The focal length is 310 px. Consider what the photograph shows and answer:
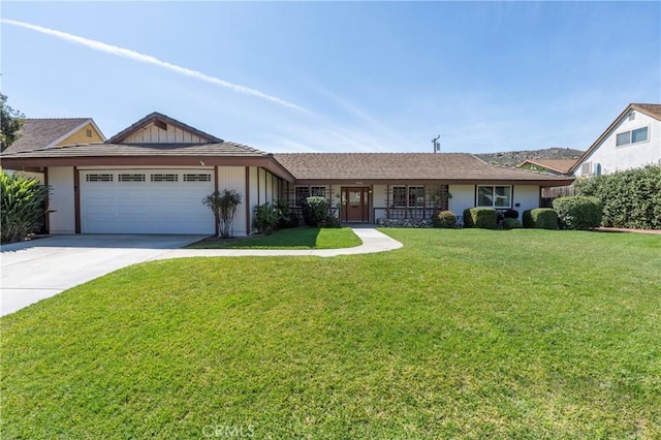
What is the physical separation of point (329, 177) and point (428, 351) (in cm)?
1507

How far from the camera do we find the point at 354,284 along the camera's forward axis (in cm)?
470

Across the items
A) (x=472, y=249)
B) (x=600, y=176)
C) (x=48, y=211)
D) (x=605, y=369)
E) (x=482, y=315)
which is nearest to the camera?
(x=605, y=369)

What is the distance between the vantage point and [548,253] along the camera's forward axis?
7520 mm

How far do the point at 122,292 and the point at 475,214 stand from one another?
1517cm

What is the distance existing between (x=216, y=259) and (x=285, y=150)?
1881cm

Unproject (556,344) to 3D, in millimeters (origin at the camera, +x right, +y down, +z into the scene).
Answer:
(2320, 1279, 3193)

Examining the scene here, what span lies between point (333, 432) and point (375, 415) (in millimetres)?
355

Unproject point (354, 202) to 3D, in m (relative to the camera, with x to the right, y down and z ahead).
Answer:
(1.46, -1.02, 18.66)

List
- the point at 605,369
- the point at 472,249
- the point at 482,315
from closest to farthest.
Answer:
the point at 605,369 → the point at 482,315 → the point at 472,249

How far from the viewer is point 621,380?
8.78 ft

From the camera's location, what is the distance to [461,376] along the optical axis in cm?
273

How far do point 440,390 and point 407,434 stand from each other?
0.56 metres

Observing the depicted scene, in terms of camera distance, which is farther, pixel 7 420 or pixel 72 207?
pixel 72 207

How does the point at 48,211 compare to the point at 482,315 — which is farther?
the point at 48,211

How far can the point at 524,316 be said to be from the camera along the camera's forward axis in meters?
3.74

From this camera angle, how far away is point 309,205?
15.1 metres

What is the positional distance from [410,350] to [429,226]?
1450 centimetres

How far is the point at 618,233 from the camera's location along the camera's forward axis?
1270cm

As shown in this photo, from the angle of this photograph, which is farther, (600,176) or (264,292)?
(600,176)

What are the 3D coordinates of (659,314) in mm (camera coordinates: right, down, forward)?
(4056, 1165, 3830)

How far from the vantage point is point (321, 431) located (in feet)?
7.12

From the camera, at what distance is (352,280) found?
4.88 meters
